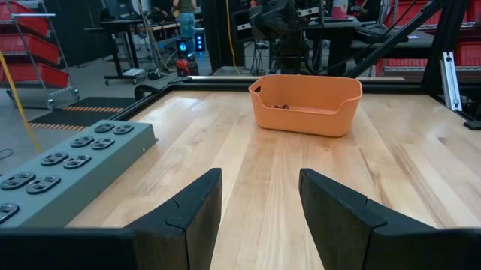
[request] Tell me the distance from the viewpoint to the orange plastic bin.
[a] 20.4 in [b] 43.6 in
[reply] [a] 20.4 in
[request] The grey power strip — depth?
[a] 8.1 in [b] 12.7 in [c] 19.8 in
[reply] [b] 12.7 in
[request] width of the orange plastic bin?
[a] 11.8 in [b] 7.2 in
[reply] [b] 7.2 in
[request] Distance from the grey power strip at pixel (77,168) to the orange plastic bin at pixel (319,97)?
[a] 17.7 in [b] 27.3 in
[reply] [a] 17.7 in
